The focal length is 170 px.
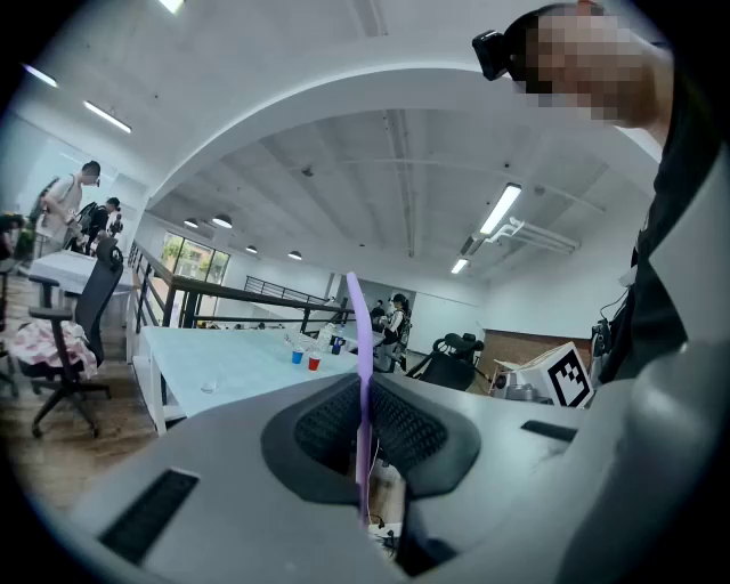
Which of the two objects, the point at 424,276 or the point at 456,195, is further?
the point at 424,276

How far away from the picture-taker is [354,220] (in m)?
4.980

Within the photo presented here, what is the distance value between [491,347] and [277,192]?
7687 millimetres

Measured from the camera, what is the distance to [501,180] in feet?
6.670

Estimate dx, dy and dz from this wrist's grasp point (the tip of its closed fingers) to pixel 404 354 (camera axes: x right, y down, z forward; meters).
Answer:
(0.652, 1.012, 2.542)

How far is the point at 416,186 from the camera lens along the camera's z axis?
9.270ft

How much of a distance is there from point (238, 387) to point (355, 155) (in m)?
3.523

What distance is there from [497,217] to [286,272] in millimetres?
6837

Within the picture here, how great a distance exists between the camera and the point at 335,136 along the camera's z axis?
7.548 ft

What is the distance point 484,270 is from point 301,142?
236.98 inches

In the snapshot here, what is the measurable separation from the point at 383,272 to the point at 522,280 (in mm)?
4304

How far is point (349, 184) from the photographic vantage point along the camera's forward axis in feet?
11.106

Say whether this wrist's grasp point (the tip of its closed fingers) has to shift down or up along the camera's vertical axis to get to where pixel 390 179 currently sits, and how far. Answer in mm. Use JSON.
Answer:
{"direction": "up", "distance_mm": 2189}

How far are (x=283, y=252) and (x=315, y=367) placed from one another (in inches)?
270.09

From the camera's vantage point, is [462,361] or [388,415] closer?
[388,415]

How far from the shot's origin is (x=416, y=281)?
5.921 meters

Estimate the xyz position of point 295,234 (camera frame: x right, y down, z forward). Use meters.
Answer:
(-2.735, -2.197, 6.569)

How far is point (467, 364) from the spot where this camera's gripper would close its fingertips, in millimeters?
1387

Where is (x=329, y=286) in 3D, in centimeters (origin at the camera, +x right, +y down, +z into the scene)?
(-126.5, -6.0, 625.3)

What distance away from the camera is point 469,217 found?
3234mm

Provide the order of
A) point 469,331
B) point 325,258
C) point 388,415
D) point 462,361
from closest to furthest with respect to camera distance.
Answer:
point 388,415, point 462,361, point 469,331, point 325,258

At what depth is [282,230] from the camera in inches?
253.95

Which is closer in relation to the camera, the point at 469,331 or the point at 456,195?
the point at 456,195

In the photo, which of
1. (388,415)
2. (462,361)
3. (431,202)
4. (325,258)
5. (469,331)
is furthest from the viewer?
(325,258)

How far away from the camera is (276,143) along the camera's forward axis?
8.301 feet

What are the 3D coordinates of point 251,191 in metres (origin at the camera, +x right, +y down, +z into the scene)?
(-3.175, -2.770, 4.012)

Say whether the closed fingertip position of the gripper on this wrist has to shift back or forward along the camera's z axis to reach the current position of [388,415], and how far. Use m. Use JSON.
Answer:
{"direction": "back", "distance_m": 0.029}
